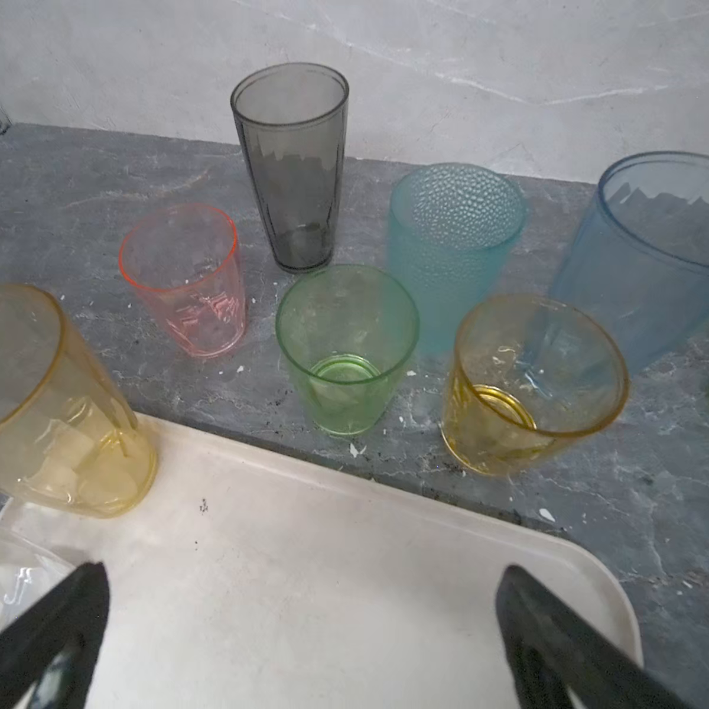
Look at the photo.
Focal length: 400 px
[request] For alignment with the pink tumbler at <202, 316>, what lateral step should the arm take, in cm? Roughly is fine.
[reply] 8cm to the left.
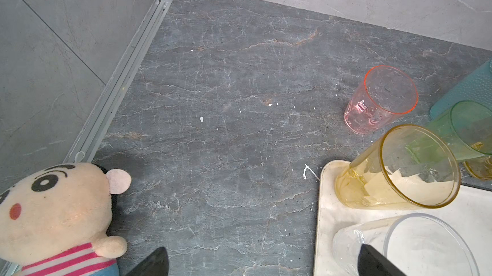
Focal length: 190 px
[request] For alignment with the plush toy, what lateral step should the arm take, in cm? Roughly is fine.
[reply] 22cm to the left.
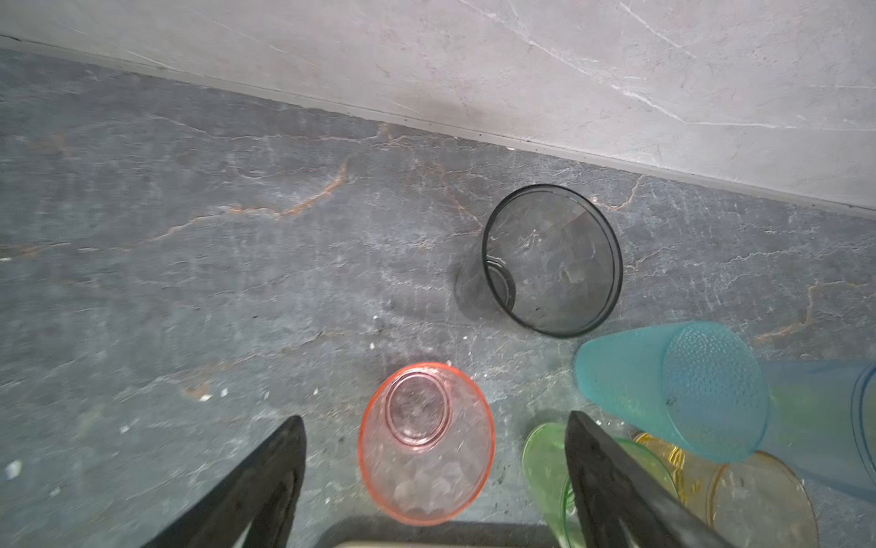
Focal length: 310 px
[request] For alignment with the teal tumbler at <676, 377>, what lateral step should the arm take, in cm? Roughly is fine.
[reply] 15cm to the right.
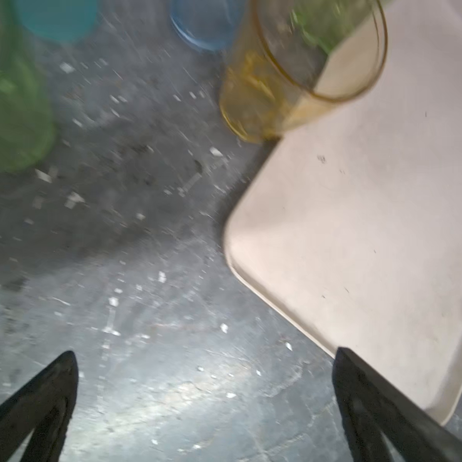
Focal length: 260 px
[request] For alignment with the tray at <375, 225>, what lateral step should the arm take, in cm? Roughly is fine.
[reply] 16cm to the right.
